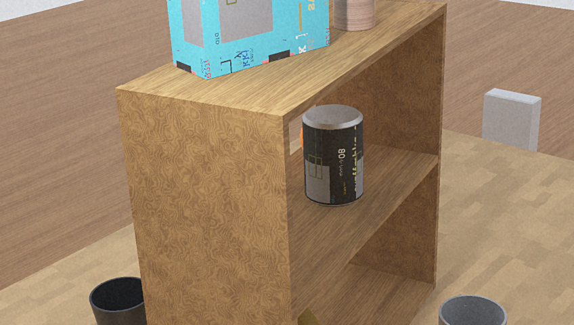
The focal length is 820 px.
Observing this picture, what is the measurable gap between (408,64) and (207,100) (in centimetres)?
42.1

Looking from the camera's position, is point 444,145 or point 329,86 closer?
point 329,86

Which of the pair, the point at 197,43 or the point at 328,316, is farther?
the point at 328,316

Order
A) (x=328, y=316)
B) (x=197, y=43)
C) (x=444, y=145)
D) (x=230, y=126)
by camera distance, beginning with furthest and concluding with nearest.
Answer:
(x=444, y=145)
(x=328, y=316)
(x=197, y=43)
(x=230, y=126)

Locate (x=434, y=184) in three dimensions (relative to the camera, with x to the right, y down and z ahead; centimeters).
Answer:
(20.8, 3.1, 115.5)

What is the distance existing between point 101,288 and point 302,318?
32.3 centimetres

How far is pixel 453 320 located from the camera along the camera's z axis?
3.466 ft

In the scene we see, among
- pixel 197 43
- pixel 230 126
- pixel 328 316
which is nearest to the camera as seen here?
pixel 230 126

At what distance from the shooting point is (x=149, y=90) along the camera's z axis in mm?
796

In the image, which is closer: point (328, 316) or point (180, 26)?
point (180, 26)

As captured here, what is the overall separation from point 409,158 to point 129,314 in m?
0.428

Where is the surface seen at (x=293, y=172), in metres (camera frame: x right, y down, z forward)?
(0.009, 0.014, 1.104)

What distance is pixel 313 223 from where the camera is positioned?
3.196 feet

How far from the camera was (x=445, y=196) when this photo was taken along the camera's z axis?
4.925 feet

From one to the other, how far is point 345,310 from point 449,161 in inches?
22.19

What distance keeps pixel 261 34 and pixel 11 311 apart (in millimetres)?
647

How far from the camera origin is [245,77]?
0.820 metres

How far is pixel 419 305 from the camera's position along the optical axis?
1.179 meters

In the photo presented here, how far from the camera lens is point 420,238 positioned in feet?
3.943

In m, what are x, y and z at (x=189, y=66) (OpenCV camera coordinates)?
(-0.100, -0.098, 0.837)

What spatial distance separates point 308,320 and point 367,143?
0.334 metres

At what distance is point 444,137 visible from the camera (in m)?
1.744

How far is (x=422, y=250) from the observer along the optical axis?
47.56 inches
